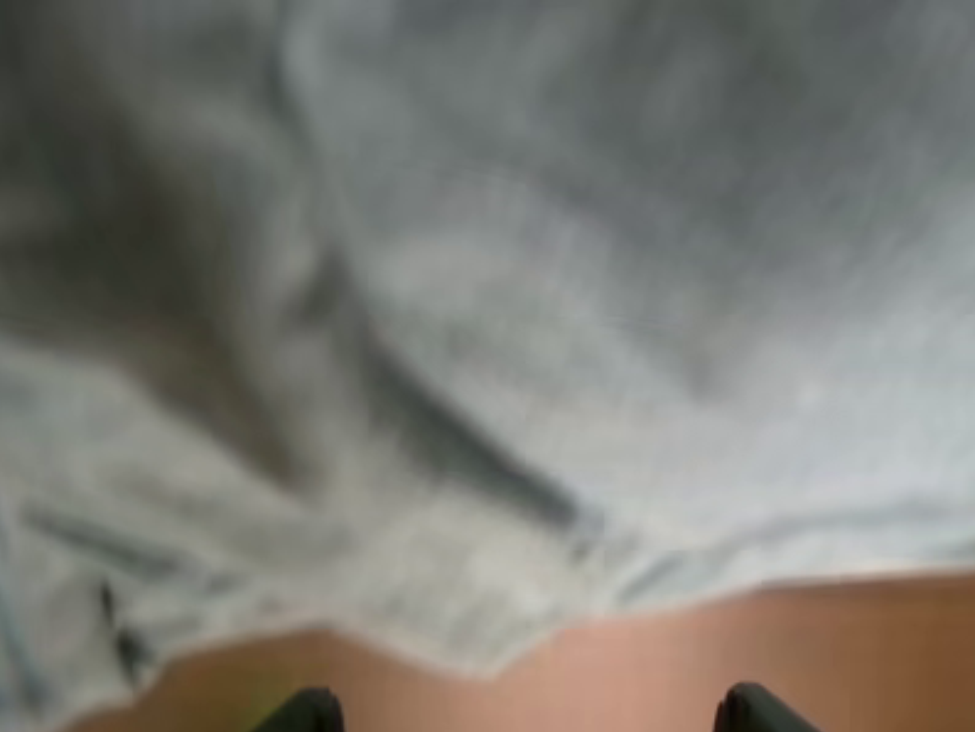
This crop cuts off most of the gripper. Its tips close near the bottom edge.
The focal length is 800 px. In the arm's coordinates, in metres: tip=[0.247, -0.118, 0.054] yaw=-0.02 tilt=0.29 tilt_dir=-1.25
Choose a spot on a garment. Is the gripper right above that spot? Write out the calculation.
Garment: at (445, 327)
Going straight down, the gripper lands at: (492, 404)
Offset right in the image: about -0.007 m
Offset up in the image: about 0.014 m
Image right, in the arm's axes = (cos(yaw), sin(yaw)) = (cos(-0.02), sin(-0.02)) = (1.000, -0.020)
Image up, in the arm's axes = (-sin(yaw), cos(yaw)) = (0.020, 1.000)
Move = offset right * image right + offset up * image up = -0.007 * (1.000, -0.020) + 0.014 * (0.020, 1.000) = (-0.007, 0.014) m
New position = tip + move = (0.247, -0.118) + (-0.007, 0.014) = (0.240, -0.104) m
Distance to move = sqrt((-0.007)^2 + 0.014^2) = 0.016 m
Lined up (within 0.02 m)? 0.016 < 0.02, so yes
